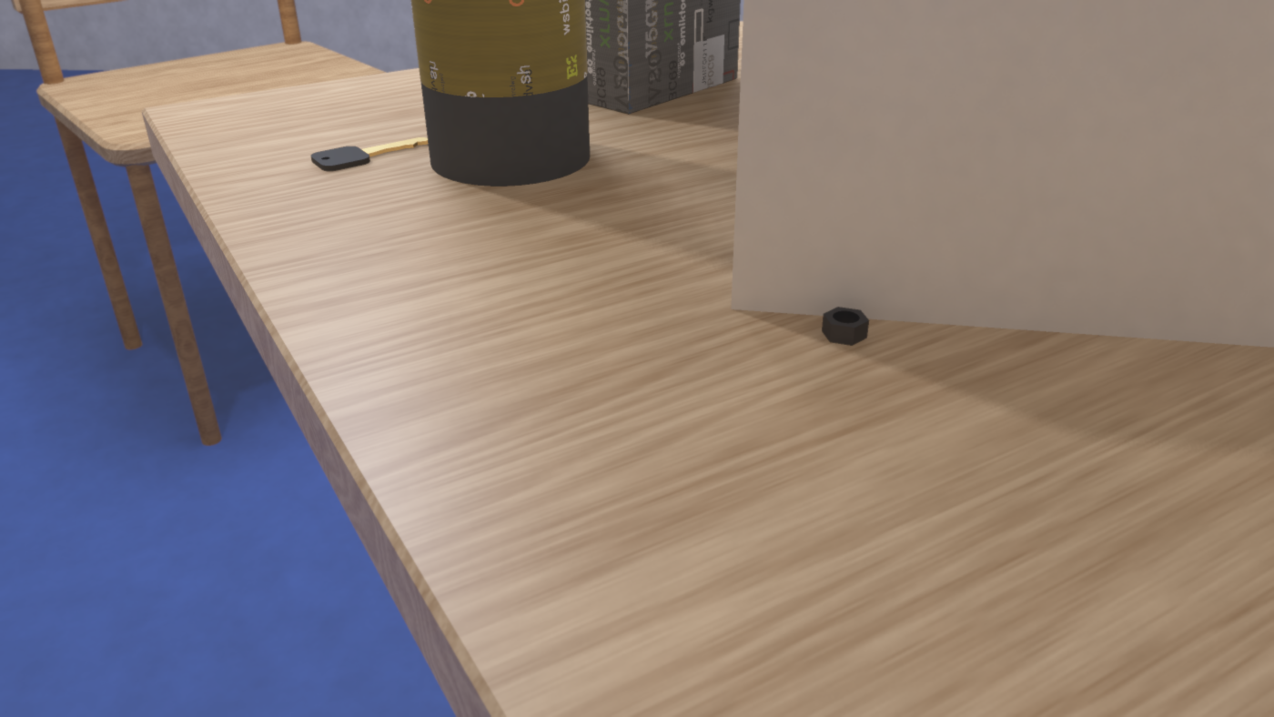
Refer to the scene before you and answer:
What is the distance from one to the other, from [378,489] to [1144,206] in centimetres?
23.8

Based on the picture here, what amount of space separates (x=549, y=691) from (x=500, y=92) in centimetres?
29.2

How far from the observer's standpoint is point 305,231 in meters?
0.407

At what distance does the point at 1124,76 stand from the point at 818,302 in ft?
0.366

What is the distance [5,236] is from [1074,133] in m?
2.421

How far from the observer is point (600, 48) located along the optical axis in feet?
1.758

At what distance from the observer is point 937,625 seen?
21.6 centimetres

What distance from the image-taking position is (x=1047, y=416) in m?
0.285

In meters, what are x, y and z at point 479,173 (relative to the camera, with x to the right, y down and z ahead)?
(-0.070, -0.082, 0.447)

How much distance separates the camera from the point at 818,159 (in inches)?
12.31

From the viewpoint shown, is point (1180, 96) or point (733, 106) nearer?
point (1180, 96)

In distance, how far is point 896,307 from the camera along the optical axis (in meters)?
0.333

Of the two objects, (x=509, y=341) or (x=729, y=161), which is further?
(x=729, y=161)

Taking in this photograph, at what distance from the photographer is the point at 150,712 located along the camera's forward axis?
1066 mm

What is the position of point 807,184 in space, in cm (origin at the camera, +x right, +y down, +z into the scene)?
(5.4, -5.5, 31.7)

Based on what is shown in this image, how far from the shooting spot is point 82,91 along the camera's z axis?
147.6cm

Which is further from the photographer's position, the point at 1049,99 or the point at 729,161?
the point at 729,161

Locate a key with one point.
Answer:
(358, 155)
